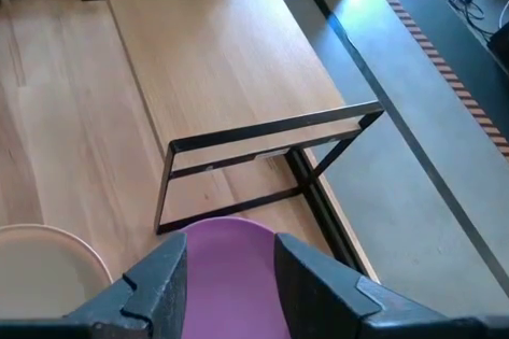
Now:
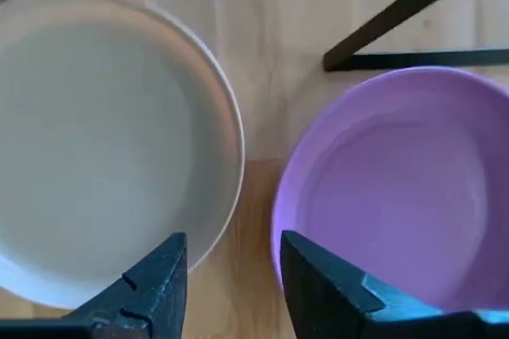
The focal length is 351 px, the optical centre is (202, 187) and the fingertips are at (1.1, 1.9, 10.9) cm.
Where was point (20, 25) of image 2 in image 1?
out of view
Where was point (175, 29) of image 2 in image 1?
[64, 234]
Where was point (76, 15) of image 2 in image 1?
[3, 241]
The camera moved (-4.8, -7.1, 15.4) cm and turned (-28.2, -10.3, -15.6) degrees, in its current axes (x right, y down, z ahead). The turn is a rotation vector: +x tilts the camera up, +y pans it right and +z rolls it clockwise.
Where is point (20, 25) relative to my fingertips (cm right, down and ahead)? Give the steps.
Same point in image 1: out of view, so can't triangulate
Depth ≈ 20.2 cm
Right of the camera = (x - centre x) * depth / focal length = (20 - 202) * 20.2 / 351 = -10.5 cm
Down from the camera = (y - centre y) * depth / focal length = (25 - 187) * 20.2 / 351 = -9.3 cm
From the fingertips = (right, down, depth) - fingertips = (-10.5, -9.3, 20.2) - (1.1, 1.9, 10.9) = (-11.6, -11.2, 9.3) cm
If I closed now, would that point be between the fingertips? no
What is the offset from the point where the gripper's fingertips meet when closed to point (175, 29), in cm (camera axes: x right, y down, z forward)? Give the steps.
Same point in image 1: (64, 234)
Lens distortion: small, but the parallax is too slight for a reliable depth
Depth ≈ 21.2 cm
Right of the camera = (x - centre x) * depth / focal length = (175 - 202) * 21.2 / 351 = -1.6 cm
Down from the camera = (y - centre y) * depth / focal length = (29 - 187) * 21.2 / 351 = -9.5 cm
From the fingertips = (right, down, depth) - fingertips = (-1.6, -9.5, 21.2) - (1.1, 1.9, 10.9) = (-2.7, -11.4, 10.3) cm
If I closed now, would that point be between the fingertips? no
